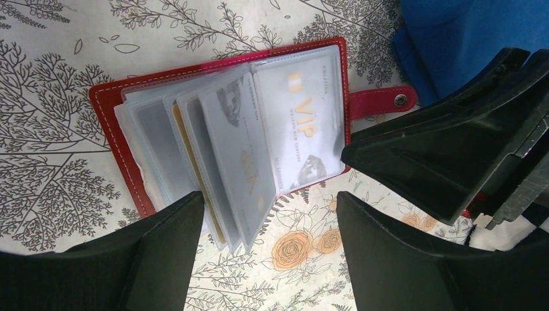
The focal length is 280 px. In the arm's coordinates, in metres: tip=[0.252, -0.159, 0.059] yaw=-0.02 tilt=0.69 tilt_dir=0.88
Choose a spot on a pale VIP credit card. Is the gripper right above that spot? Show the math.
Pale VIP credit card: pixel (300, 95)
Where the gripper would land: (255, 178)
Gap right in the picture ≈ 0.037 m
Gap up in the picture ≈ 0.046 m
Picture right, in the arm's axes = (cos(yaw), sin(yaw)) = (cos(-0.02), sin(-0.02)) = (1.000, -0.020)
Picture up, in the arm's axes = (-sin(yaw), cos(yaw)) = (0.020, 1.000)
Move = gap right × picture right + gap up × picture up = 0.037 × (1.000, -0.020) + 0.046 × (0.020, 1.000) = (0.038, 0.045) m
New position = tip + move = (0.252, -0.159) + (0.038, 0.045) = (0.290, -0.114) m
Distance to move = √(0.038² + 0.045²) = 0.059 m
Lined up (within 0.02 m)? 0.059 ≥ 0.02, so no
